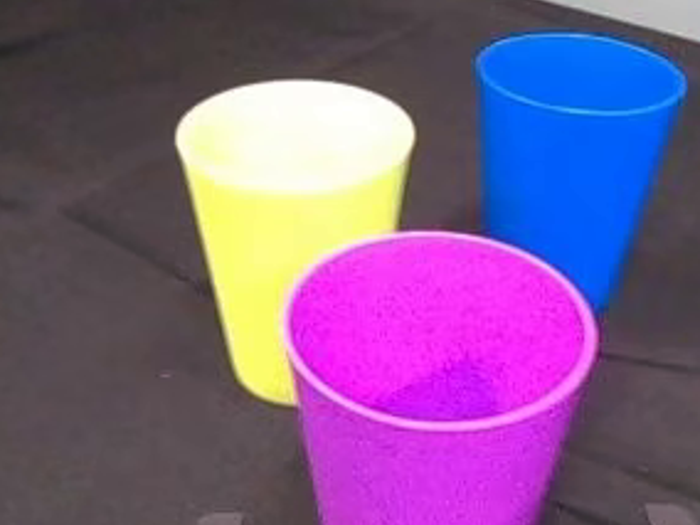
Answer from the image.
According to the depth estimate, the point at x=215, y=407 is 29.3cm from the camera.
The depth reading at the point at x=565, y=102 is 33.8cm.
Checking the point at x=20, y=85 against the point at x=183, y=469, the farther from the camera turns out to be the point at x=20, y=85.
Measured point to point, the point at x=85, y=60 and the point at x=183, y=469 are 29.7cm apart.
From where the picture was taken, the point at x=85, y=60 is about 50.5cm away.
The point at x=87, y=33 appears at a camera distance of 53.7cm.
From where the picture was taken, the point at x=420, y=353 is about 23.8cm away.
